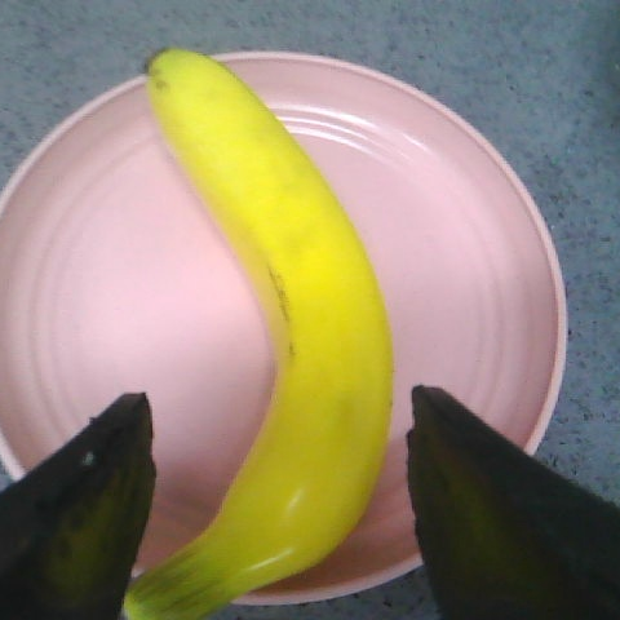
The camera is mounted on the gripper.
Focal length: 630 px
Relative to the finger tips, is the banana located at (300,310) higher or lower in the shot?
higher
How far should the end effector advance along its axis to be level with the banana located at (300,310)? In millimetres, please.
80
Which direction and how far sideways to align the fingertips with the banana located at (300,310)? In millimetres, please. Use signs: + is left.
-8
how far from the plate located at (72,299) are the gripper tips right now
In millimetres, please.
139
